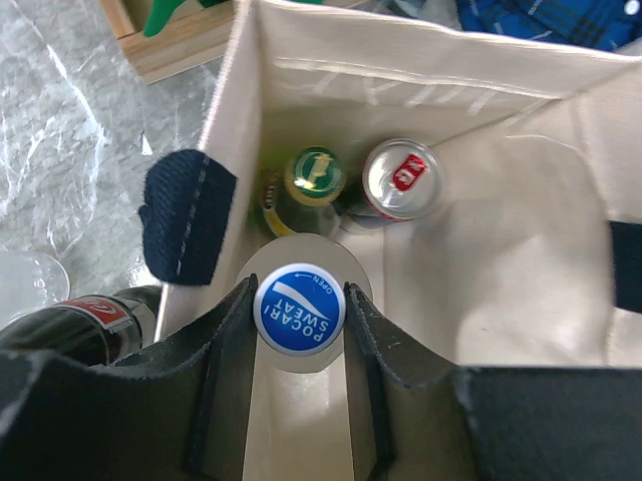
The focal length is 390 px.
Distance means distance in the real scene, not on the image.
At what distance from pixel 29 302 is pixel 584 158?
1.344 feet

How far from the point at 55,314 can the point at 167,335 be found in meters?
0.124

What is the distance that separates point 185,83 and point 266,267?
28.5 cm

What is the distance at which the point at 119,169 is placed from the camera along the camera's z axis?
1.157ft

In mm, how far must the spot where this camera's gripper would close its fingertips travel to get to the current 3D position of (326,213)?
108

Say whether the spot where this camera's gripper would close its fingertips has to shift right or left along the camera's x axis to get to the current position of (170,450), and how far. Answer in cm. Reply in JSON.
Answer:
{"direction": "left", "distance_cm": 1.9}

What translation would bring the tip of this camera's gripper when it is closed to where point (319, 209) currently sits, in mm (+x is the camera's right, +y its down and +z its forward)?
(6, -38, 87)

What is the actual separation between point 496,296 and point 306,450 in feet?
0.791

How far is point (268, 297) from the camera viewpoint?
121mm

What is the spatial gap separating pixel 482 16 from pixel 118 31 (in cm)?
33.7

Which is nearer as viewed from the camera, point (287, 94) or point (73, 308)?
point (287, 94)

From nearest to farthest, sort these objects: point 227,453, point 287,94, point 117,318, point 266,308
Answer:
point 227,453, point 266,308, point 287,94, point 117,318

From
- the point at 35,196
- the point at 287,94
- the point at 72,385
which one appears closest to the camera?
the point at 72,385

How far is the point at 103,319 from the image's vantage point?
21.8 cm

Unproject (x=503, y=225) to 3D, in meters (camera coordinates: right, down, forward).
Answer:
(0.106, -0.010, 0.226)

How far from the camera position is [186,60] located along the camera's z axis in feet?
1.145

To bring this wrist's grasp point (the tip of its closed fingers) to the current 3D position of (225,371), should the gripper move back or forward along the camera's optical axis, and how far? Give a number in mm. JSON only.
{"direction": "back", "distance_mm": 60}

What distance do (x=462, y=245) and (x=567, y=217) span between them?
7.8 centimetres

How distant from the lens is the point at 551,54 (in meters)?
0.134

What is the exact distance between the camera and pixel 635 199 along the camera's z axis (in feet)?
0.480

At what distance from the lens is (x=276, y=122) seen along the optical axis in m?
0.200

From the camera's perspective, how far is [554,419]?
3.1cm

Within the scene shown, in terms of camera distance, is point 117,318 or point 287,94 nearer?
point 287,94

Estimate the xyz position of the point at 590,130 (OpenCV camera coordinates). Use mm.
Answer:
(108, -45, 155)

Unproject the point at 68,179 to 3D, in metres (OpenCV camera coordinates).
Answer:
(-0.224, -0.056, 0.346)

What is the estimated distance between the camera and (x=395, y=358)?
0.255ft

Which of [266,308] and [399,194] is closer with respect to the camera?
[266,308]
